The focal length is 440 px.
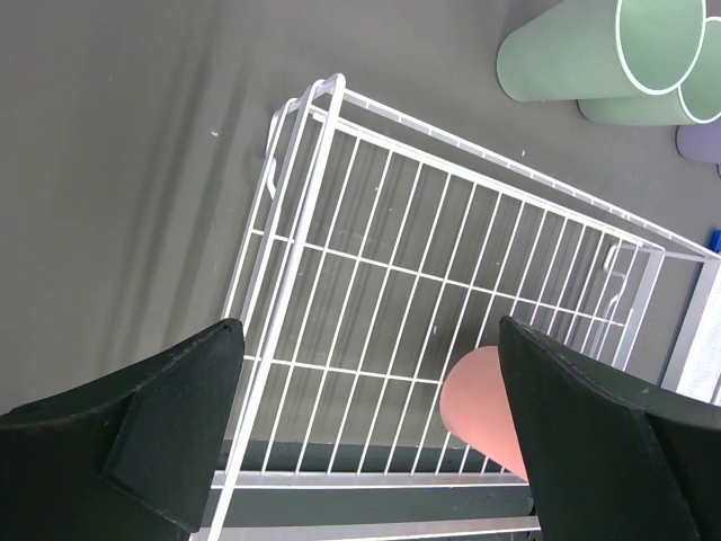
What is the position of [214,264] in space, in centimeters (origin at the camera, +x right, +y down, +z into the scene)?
(-11.1, -0.5, 32.1)

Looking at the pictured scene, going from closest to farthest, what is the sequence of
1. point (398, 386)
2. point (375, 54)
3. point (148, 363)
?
point (148, 363), point (375, 54), point (398, 386)

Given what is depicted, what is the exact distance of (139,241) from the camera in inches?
11.72

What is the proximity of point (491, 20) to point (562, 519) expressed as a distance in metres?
0.393

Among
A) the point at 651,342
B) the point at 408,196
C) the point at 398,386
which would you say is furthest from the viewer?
the point at 651,342

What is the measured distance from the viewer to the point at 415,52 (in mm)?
353

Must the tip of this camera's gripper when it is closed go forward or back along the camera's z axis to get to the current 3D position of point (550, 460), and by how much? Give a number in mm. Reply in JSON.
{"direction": "back", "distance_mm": 45}

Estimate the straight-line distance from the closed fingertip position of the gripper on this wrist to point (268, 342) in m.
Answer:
0.071

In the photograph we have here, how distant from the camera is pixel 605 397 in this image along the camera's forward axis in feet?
0.263

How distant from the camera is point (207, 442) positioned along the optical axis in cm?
11.9

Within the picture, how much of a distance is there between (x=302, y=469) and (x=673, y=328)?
0.500m

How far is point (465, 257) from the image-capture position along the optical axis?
1.348 feet

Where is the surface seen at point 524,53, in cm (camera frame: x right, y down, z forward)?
(12.7, -17.4, 35.0)

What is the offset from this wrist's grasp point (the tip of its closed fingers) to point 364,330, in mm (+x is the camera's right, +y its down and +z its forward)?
(-3, 32, 232)

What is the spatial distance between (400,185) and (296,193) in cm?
8.9

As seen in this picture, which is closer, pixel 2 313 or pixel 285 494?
pixel 2 313

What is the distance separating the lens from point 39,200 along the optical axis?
0.888ft

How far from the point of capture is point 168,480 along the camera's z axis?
0.096 m

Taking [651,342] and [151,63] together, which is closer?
[151,63]

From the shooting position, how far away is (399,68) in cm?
35.0

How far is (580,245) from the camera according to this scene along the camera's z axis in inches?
18.50

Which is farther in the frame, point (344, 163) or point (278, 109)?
point (344, 163)

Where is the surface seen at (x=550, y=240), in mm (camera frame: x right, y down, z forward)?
(189, -31, 450)

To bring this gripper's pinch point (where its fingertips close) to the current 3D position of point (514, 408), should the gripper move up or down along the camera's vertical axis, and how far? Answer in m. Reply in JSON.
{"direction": "down", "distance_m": 0.022}

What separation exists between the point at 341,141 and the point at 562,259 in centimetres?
27.1

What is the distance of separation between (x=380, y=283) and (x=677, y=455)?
0.321m
